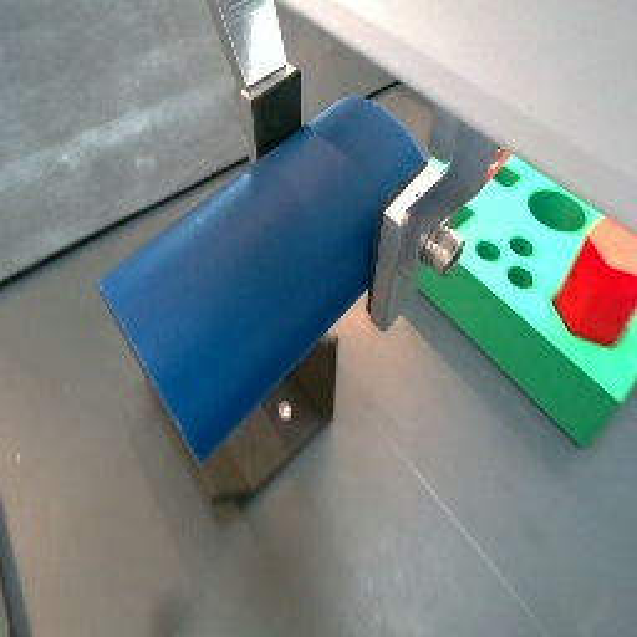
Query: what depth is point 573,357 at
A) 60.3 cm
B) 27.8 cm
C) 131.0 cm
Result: B
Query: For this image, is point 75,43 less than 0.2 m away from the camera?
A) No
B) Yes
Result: A
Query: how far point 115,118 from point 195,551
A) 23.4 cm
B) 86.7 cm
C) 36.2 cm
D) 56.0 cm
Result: C
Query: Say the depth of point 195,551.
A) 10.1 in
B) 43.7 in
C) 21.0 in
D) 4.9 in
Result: A
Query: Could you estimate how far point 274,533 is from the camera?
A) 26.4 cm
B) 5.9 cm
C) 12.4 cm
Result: A
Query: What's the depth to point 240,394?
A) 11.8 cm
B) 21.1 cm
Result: A
